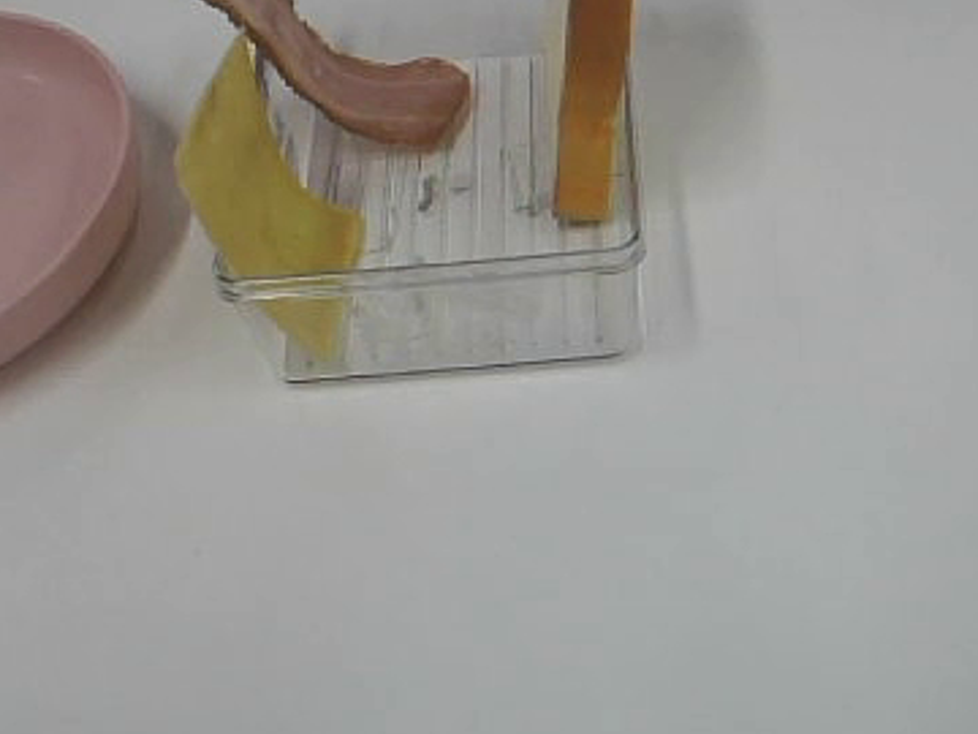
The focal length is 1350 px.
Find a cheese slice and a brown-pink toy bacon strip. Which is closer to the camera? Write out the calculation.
Cheese slice: pixel (593, 50), depth ≈ 42.9 cm
Brown-pink toy bacon strip: pixel (406, 104), depth ≈ 51.7 cm
Depths: 42.9 < 51.7
Closer to the camera: cheese slice
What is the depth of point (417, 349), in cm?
43.8
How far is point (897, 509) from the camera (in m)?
0.400
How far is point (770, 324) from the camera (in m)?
0.448
